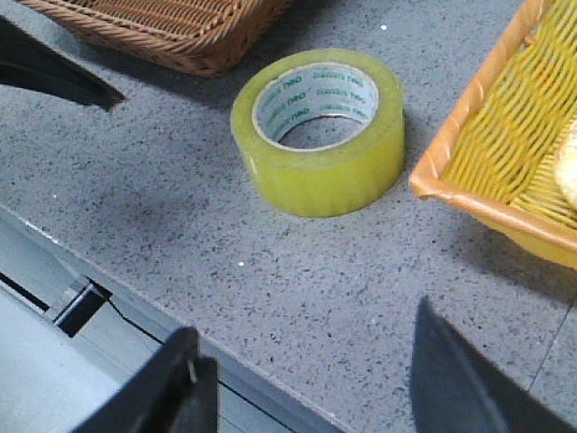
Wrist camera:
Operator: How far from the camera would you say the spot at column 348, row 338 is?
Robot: 34.1 centimeters.
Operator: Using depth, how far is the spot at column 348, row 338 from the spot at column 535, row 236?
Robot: 11.8 centimeters.
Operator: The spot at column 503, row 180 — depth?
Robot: 34.7 centimeters.
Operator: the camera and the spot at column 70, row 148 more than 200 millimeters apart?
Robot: Yep.
